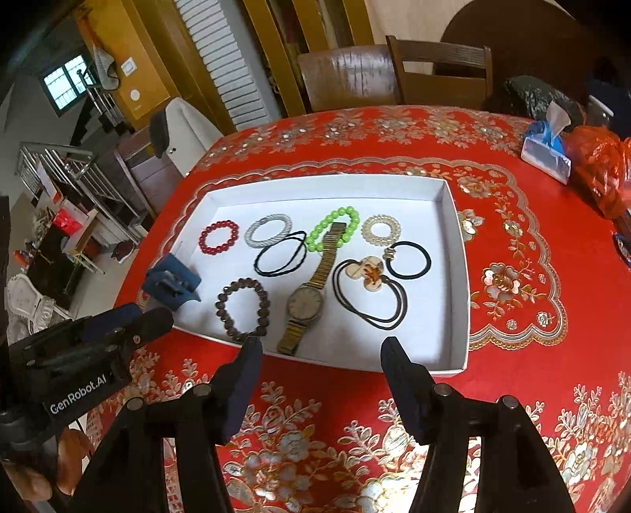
Camera distance of the surface at (484, 226), in millimetres? -> 229 mm
how far is the white tray near (460, 253) from the surface at (360, 220) in real life
Answer in millimetres. -> 120 mm
please estimate depth for the gold watch near (306, 301)
Answer in millimetres. -> 224 mm
Give the depth of the white tray near (460, 253) relative to the camera. Answer in millimetres. -> 191 mm
Tell me the distance between the camera and the surface at (282, 356). Answer in millimetres. -> 192 mm
